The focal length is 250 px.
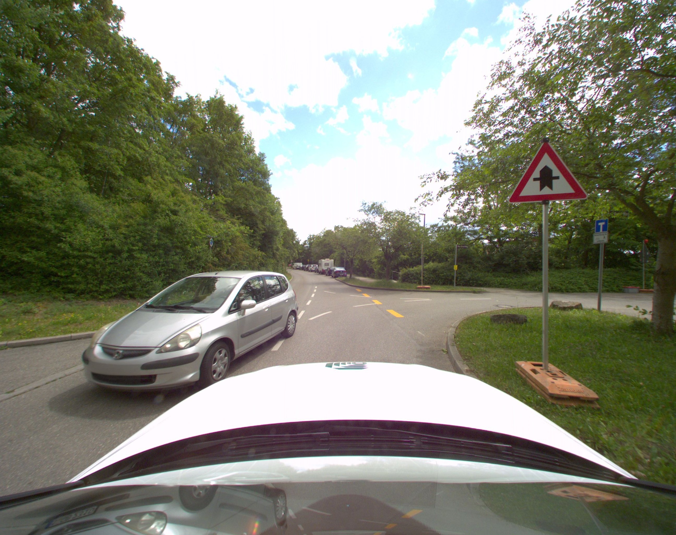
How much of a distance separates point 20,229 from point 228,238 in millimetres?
6158

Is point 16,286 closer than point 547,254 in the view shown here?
Yes

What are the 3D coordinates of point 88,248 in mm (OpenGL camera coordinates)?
(-7082, 494, -7038)

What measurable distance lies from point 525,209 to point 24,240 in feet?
47.3

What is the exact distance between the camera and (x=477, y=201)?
650cm

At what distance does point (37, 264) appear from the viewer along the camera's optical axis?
255 inches

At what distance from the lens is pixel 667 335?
4.70 metres

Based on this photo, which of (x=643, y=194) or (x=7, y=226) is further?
(x=7, y=226)

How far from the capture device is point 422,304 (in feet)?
35.3

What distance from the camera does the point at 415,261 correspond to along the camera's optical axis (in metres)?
27.8

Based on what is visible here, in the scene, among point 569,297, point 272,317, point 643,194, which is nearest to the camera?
point 272,317

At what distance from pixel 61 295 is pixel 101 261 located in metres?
1.23

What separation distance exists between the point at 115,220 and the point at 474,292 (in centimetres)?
1689

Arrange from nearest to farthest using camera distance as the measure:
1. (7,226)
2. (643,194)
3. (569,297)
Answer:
1. (643,194)
2. (7,226)
3. (569,297)

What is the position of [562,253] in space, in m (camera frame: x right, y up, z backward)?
(15.80, 0.92, -18.16)

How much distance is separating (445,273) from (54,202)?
20666 mm

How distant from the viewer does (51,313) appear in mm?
6109

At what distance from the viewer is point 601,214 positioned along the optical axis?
25.3 feet

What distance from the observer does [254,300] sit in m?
4.19

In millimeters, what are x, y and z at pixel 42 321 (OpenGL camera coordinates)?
(-6754, -1225, -5693)

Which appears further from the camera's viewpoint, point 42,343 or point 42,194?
point 42,194

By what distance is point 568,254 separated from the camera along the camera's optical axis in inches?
694

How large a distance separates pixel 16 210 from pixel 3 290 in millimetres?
2016
